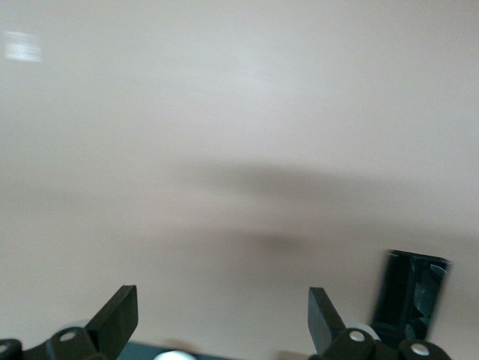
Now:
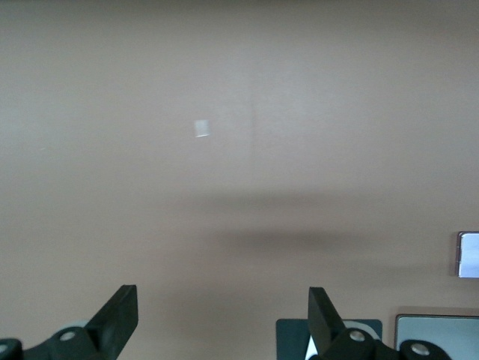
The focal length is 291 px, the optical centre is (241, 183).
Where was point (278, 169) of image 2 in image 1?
[135, 137]
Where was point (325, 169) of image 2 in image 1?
[201, 148]
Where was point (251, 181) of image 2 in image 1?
[96, 149]
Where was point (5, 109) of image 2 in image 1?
out of view
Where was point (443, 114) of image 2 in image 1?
[383, 95]
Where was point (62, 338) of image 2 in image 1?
on the gripper
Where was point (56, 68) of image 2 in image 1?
out of view
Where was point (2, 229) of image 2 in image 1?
out of view
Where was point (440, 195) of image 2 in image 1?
[359, 214]
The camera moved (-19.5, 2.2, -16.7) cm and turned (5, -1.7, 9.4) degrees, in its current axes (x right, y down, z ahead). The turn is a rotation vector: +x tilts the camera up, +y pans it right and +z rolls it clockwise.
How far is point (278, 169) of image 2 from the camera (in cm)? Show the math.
In image 1: (135, 137)
Lens distortion: small
Corrected for the turn = (135, 137) rotated by (-5, 1.7, -9.4) degrees = (141, 180)
Disparity in x = 141 - 278 = -137 px
Pixels from centre = 141 - 241 = -100 px
Depth = (focal length * move right - pixels from centre * move ahead) / disparity = (291 * (-19.5) - (-100) * (-16.7)) / (-137) = (-5674.5 - 1670) / (-137) = -7344.5 / (-137) = 53.6 cm
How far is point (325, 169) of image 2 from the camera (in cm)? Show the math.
In image 1: (201, 148)
Lens distortion: small
Corrected for the turn = (201, 148) rotated by (-5, 1.7, -9.4) degrees = (207, 180)
Disparity in x = 207 - 325 = -118 px
Pixels from centre = 207 - 241 = -34 px
Depth = (focal length * move right - pixels from centre * move ahead) / disparity = (291 * (-19.5) - (-34) * (-16.7)) / (-118) = (-5674.5 - 567.8) / (-118) = -6242.3 / (-118) = 52.9 cm
